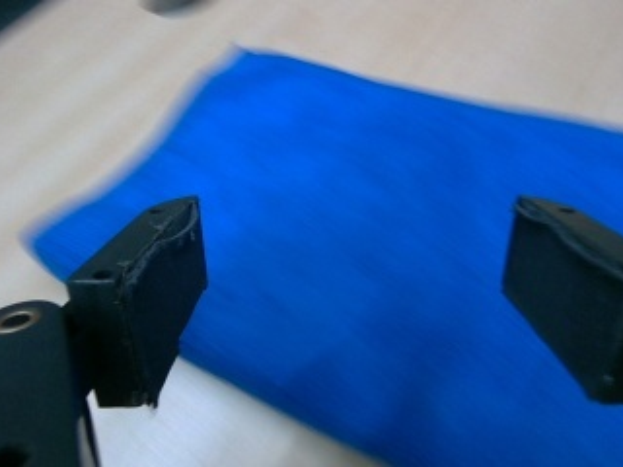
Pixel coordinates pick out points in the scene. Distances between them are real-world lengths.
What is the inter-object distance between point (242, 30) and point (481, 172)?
0.170 meters

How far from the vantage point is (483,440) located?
0.130 meters

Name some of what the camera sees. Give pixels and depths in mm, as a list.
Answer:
- blue cloth (402, 222): 174 mm

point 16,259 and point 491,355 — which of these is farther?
point 16,259

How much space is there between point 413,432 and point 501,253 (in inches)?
2.92

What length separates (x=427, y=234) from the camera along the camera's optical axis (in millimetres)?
169

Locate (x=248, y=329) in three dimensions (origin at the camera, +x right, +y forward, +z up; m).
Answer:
(-0.024, 0.162, -0.037)

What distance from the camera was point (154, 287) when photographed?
7.8 centimetres

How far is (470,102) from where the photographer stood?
0.201m

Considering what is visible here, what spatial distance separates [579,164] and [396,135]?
0.079 metres

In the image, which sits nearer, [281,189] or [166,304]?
[166,304]

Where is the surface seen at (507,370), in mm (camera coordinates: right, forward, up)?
(66, 139, -46)

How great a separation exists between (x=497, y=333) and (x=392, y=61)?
151 mm

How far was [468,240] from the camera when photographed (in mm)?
165

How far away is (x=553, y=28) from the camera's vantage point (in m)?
0.218

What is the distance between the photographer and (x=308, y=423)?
142 millimetres

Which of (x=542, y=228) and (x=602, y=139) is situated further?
(x=602, y=139)

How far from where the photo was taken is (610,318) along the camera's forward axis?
2.66 inches
